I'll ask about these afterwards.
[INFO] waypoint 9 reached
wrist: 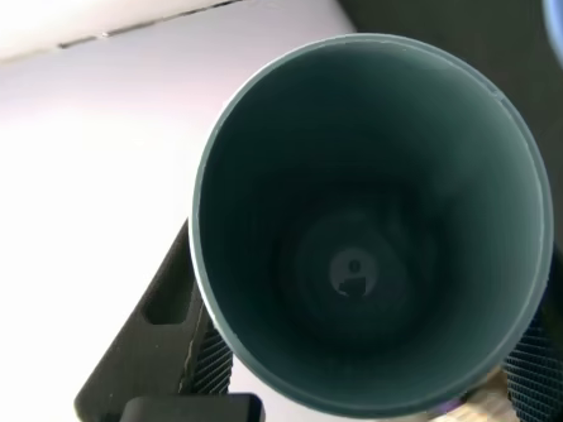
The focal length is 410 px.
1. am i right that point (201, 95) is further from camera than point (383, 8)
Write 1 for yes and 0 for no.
1
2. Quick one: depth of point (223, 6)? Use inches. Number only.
17.4
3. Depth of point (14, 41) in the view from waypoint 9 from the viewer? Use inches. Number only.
16.0
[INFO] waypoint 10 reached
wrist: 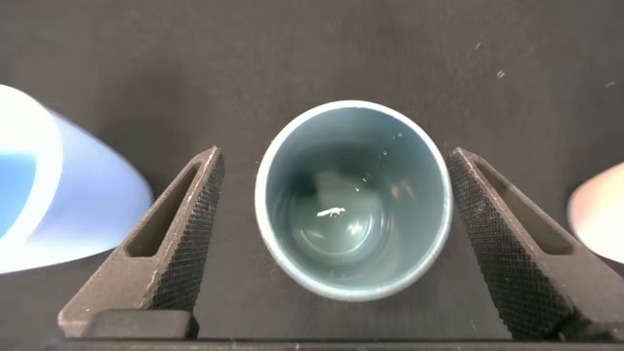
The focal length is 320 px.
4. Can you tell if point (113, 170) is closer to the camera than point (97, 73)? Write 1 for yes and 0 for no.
1
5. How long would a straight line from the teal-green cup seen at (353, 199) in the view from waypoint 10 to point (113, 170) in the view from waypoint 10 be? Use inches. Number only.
5.2
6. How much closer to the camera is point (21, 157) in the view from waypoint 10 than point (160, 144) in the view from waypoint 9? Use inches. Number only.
10.1
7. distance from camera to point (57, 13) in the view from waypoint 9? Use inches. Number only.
15.6
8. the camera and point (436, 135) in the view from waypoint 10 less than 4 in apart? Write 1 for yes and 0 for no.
0
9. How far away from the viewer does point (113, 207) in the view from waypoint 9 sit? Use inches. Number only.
15.6
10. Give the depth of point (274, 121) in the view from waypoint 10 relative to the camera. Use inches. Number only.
9.1
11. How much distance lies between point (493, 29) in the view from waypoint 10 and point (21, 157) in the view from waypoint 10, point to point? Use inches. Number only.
12.0
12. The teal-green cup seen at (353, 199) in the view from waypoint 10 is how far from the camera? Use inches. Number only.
7.5
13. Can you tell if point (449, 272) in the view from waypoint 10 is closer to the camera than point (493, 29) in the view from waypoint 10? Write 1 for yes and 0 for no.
1
